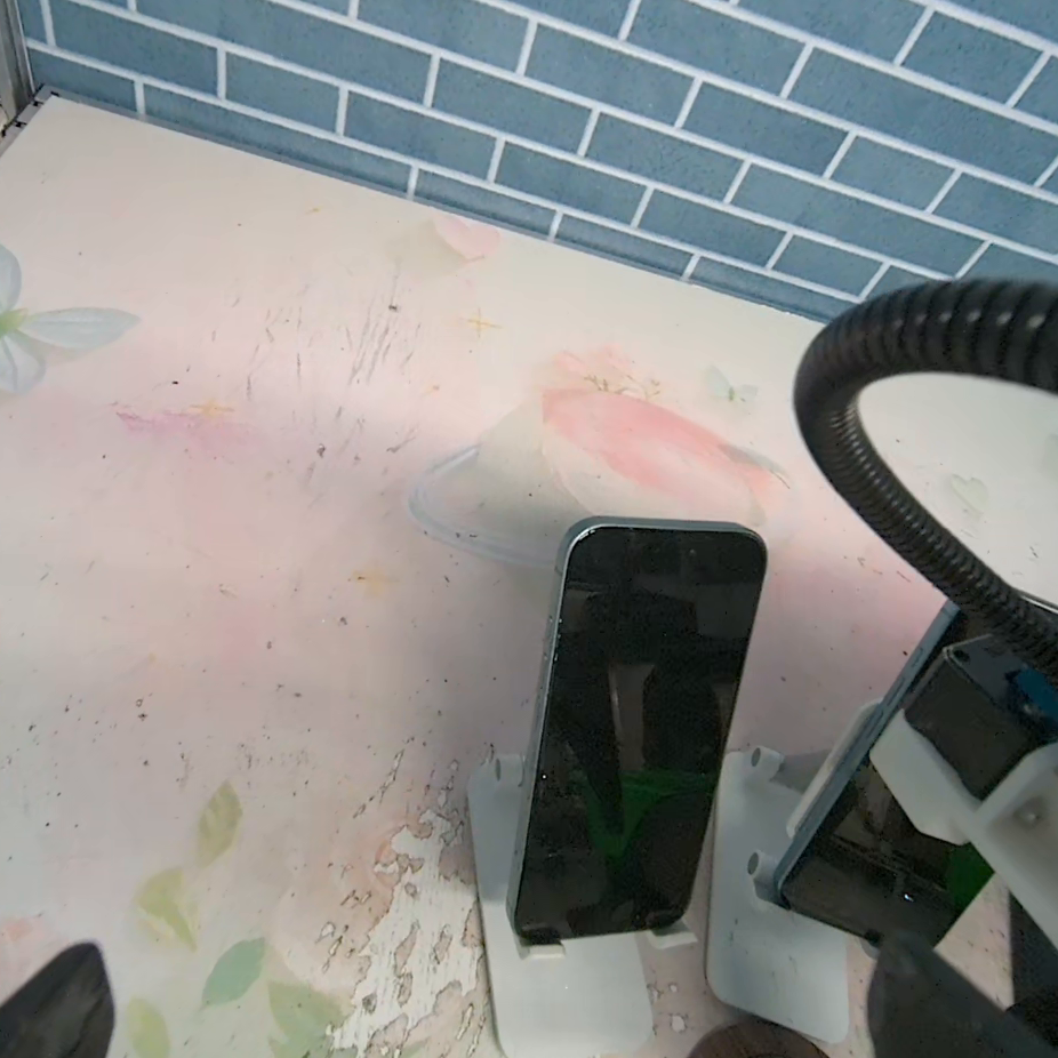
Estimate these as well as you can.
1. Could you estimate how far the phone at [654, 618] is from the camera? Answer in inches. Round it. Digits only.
10
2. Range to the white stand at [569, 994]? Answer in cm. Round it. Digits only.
31
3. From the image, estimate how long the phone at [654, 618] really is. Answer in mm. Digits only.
145
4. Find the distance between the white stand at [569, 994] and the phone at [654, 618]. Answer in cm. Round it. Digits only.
16
